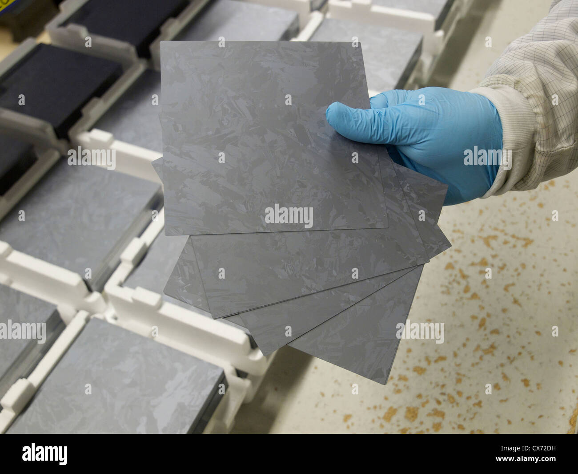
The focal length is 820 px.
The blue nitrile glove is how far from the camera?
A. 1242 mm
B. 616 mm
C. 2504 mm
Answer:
B.
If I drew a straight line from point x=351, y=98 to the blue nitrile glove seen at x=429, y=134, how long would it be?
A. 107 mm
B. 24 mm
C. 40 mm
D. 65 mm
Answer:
D.
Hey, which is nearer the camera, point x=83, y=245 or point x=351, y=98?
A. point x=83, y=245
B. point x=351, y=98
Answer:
B.
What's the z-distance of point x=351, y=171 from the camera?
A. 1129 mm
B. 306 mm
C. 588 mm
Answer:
C.
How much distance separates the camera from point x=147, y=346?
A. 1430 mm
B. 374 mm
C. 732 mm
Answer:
C.
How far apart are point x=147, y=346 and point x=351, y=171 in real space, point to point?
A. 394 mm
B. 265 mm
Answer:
B.
